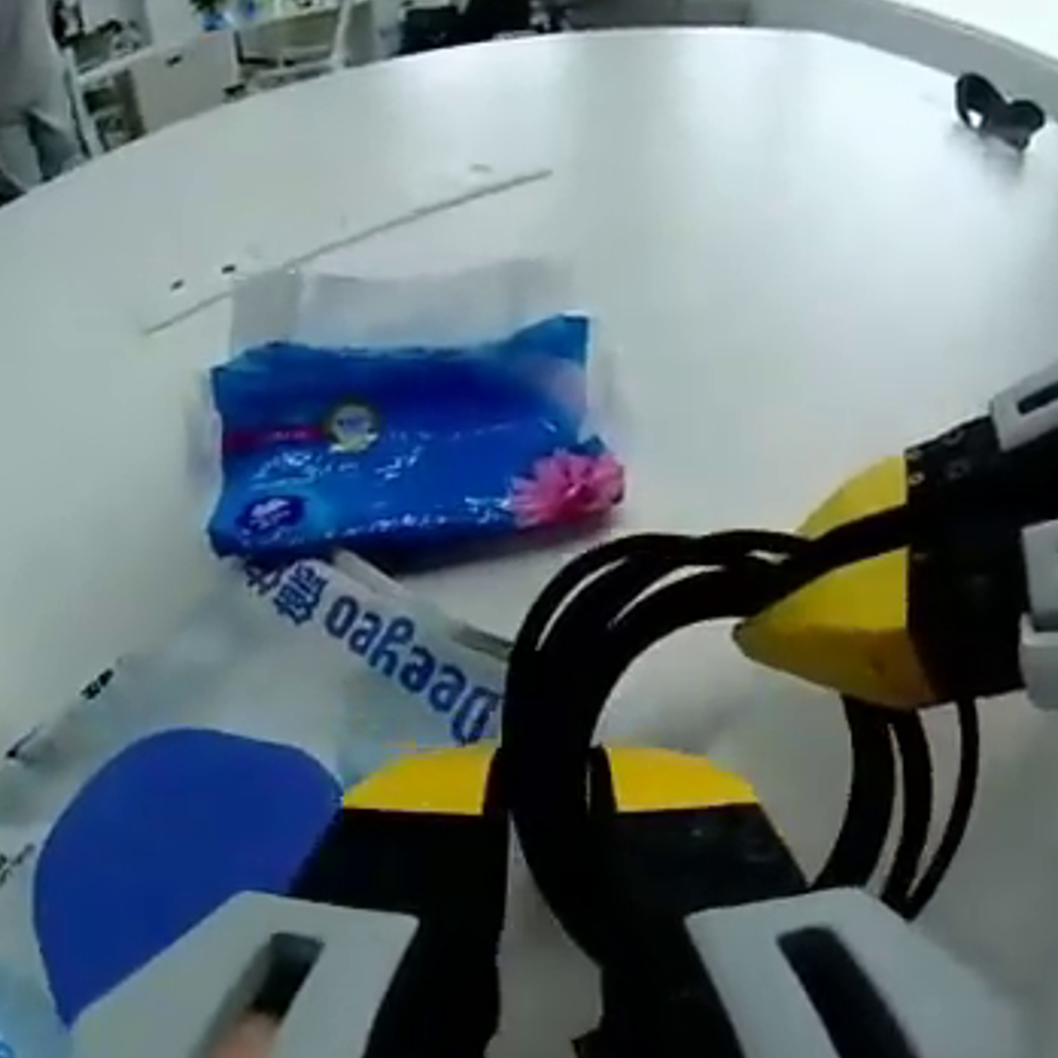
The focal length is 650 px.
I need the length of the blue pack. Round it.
12 centimetres
